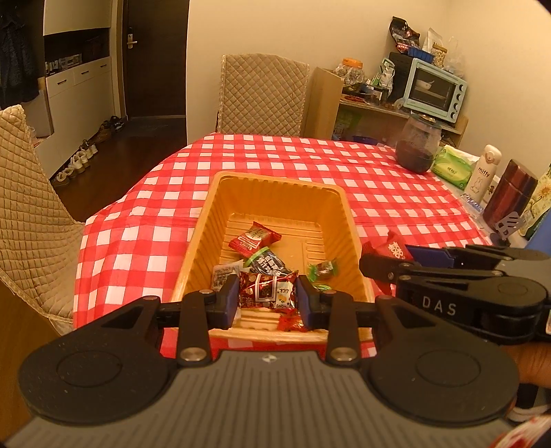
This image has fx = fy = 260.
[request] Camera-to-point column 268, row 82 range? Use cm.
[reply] 114
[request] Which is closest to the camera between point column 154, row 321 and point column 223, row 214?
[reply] point column 154, row 321
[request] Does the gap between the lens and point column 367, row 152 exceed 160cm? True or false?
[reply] False.
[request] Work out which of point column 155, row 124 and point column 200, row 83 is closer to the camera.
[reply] point column 200, row 83
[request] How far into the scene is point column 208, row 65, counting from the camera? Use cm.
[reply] 123
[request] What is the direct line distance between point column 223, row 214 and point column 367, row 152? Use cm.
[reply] 53
